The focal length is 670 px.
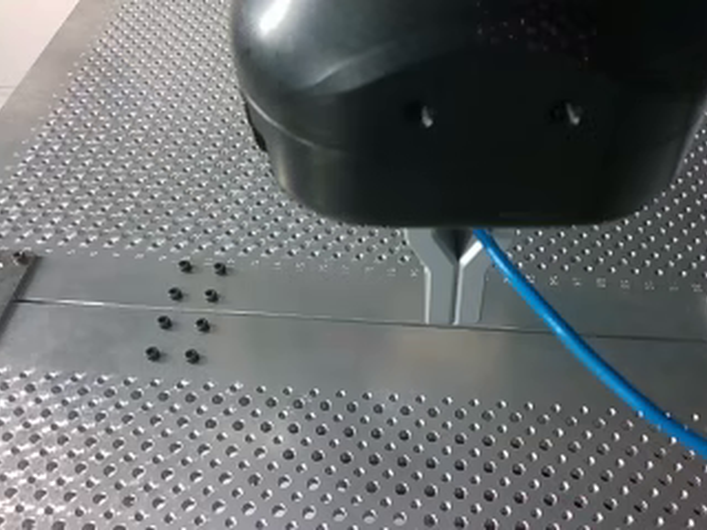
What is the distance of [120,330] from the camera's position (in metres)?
0.548

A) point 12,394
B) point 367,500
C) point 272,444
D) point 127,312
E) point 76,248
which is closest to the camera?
point 367,500

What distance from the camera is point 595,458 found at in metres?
0.456

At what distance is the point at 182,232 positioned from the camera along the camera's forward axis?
618 millimetres

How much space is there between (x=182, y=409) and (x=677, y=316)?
0.396m

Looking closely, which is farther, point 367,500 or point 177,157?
point 177,157

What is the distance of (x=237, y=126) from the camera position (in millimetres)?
717

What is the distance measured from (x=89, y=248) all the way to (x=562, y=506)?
1.459ft

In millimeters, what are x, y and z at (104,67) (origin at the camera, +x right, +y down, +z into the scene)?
(-282, -225, 797)

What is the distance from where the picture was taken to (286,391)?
19.91 inches

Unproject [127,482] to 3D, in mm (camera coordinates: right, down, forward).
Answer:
(-153, 147, 463)

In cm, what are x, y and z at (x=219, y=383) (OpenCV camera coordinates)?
(-10.0, 8.9, 51.1)

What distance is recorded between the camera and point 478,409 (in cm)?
48.6

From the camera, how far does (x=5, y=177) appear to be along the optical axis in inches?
26.60

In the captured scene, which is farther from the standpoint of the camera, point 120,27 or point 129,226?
point 120,27

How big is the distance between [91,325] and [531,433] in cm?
35.3

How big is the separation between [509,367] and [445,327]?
6.0 cm

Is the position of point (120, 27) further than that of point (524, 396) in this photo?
Yes

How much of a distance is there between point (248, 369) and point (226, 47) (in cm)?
45.9

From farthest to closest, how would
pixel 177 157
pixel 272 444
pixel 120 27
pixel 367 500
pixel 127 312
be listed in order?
pixel 120 27, pixel 177 157, pixel 127 312, pixel 272 444, pixel 367 500

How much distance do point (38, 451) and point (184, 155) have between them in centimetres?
32.0

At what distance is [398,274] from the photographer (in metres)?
0.575

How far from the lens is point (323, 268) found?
1.914ft
